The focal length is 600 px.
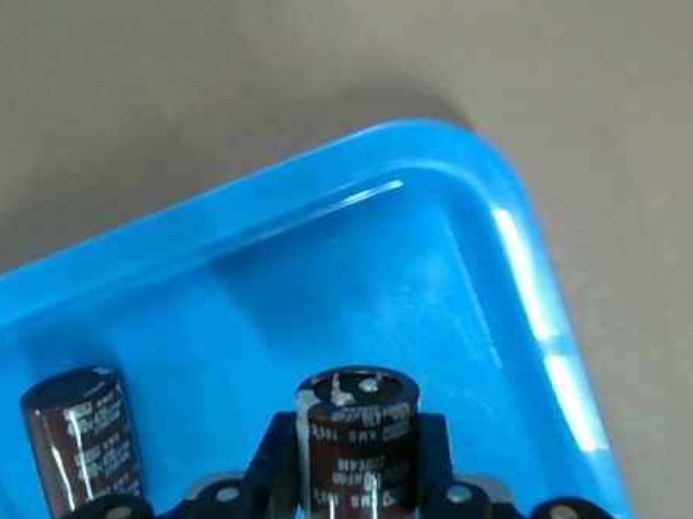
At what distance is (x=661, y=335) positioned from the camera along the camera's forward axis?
215mm

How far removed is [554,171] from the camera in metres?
0.198

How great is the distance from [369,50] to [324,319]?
0.093 m

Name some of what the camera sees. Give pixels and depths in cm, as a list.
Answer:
- electrolytic capacitor (357, 476): 13.4 cm

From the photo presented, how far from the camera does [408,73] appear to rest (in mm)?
190

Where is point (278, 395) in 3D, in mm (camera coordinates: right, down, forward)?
(-25, 50, 224)

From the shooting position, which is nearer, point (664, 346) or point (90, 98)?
point (90, 98)

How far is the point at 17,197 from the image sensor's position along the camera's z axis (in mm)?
206

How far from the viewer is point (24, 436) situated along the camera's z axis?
0.231 meters

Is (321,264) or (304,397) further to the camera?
(321,264)

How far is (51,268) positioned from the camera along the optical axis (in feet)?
0.582

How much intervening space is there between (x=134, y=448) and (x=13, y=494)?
58 millimetres

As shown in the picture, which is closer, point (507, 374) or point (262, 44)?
point (262, 44)

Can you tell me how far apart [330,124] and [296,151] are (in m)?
0.014

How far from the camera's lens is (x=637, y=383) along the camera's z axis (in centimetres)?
22.1

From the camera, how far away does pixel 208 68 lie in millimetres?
192

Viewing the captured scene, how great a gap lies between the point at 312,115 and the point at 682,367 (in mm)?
166

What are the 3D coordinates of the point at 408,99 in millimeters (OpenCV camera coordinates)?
(20, -52, 193)
